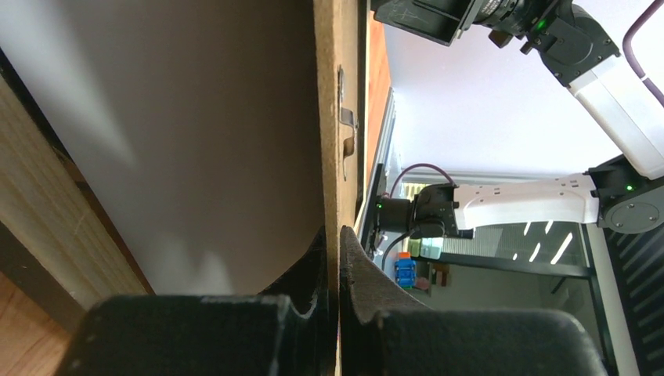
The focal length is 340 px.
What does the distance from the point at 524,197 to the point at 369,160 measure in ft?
0.818

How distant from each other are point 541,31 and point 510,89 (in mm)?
397

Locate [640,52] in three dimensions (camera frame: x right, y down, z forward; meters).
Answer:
(0.535, -0.245, 0.593)

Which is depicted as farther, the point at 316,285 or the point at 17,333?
the point at 17,333

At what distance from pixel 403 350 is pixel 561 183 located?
1.887 feet

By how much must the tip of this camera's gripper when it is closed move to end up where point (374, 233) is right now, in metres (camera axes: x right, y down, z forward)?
(0.068, 0.060, 0.469)

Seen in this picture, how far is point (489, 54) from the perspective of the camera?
2.180 feet

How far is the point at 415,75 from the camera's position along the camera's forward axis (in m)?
0.740

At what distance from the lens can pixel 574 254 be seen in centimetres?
427.8

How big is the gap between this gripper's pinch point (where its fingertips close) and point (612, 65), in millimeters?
394

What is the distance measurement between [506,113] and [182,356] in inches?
33.74

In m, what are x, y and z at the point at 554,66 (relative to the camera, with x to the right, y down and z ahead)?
(0.241, -0.139, 0.372)

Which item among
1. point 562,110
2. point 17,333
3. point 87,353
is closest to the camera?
point 87,353

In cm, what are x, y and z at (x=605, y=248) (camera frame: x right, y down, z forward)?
(312.3, 67.4, 390.7)

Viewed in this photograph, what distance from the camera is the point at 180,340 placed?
3.1 cm

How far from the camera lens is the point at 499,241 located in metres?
4.618

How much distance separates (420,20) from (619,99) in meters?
0.261

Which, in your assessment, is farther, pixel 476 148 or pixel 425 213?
pixel 476 148

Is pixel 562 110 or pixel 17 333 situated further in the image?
pixel 562 110

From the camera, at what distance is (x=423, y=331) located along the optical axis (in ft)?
0.106

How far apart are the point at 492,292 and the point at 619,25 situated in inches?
191.27

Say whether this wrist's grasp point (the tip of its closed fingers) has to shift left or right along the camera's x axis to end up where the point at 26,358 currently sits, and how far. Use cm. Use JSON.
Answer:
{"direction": "left", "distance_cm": 10.3}

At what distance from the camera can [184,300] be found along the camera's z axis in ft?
0.111

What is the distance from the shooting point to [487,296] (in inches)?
188.02

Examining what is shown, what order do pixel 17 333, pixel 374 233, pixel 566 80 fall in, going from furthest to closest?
1. pixel 374 233
2. pixel 566 80
3. pixel 17 333

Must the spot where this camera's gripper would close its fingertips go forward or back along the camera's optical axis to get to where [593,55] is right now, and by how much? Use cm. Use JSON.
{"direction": "forward", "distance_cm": 20.6}

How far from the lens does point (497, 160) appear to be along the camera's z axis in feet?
2.918
